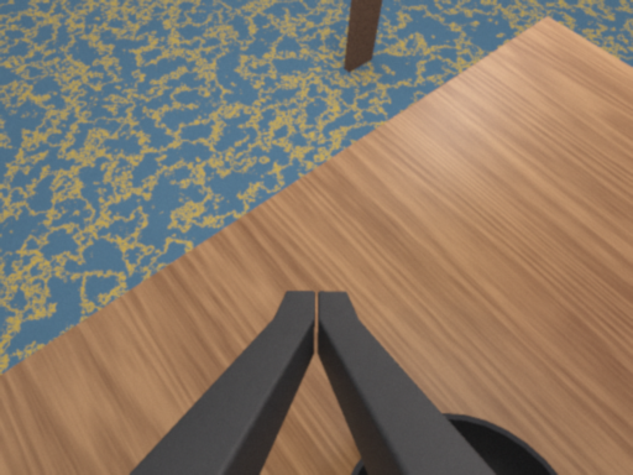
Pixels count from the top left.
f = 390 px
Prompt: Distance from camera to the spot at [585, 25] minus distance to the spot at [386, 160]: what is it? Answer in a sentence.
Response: Measured from the camera, the spot at [585, 25] sits behind the spot at [386, 160] by 154 cm.

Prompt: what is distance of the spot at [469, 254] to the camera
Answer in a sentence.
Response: The spot at [469, 254] lies at roughly 31 cm from the camera.

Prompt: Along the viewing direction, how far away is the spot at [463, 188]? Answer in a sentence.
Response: In camera coordinates, the spot at [463, 188] has a depth of 34 cm.

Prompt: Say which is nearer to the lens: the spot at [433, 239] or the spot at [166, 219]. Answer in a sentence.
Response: Of the spot at [433, 239] and the spot at [166, 219], the camera is closer to the spot at [433, 239].

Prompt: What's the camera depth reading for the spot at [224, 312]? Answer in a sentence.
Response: The spot at [224, 312] has a depth from the camera of 29 cm.

